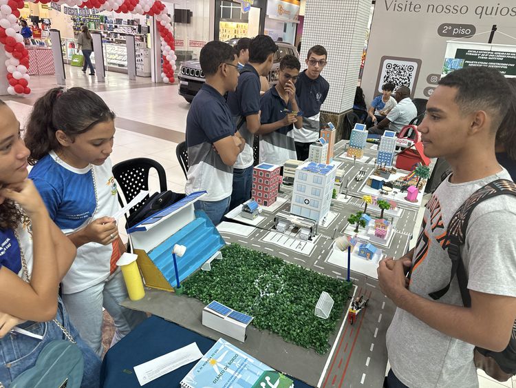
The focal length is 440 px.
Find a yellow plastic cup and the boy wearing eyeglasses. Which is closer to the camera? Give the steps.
Yellow plastic cup: pixel (131, 276), depth ~ 141.5 cm
Boy wearing eyeglasses: pixel (213, 131), depth ~ 183.2 cm
Comparison: 141.5 < 183.2
Closer: yellow plastic cup
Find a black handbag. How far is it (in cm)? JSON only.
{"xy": [153, 206], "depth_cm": 158.7}
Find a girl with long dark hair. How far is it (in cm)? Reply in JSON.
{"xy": [82, 203], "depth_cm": 141.6}
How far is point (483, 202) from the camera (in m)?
1.02
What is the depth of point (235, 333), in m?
1.29
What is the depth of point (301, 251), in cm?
174.3
